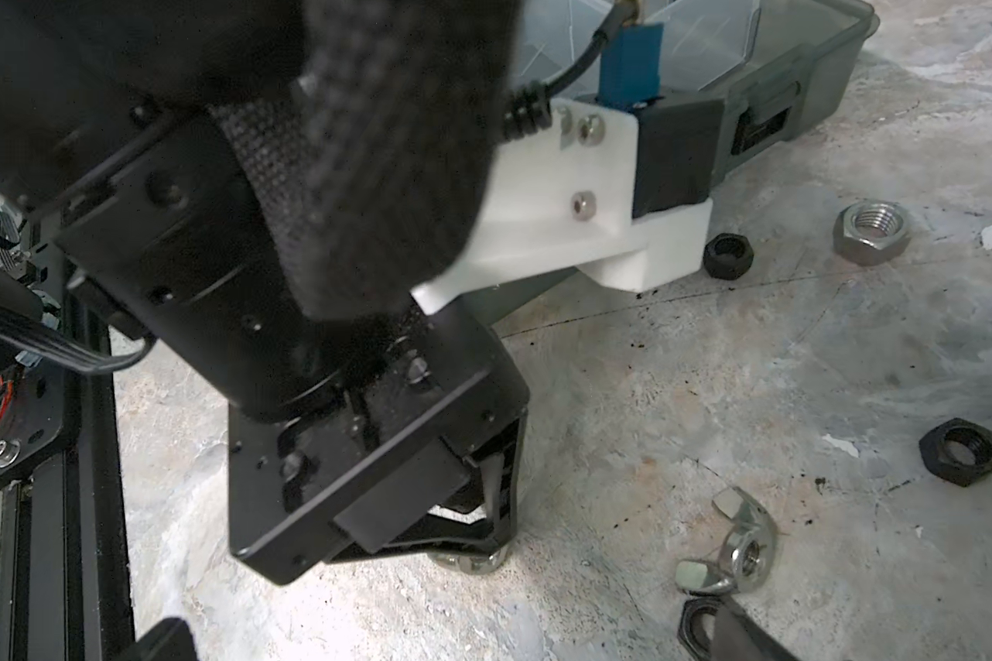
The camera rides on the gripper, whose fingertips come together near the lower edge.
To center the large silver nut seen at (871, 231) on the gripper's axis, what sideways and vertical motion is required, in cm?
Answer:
18.5 cm right; 2.8 cm up.
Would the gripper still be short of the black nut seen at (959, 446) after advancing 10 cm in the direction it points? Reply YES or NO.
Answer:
NO.
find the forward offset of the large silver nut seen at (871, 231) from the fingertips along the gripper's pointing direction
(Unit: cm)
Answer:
Approximately 15.7 cm.
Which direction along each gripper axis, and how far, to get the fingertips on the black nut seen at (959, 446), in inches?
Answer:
7.0 in right; 0.8 in down; 3.2 in forward.
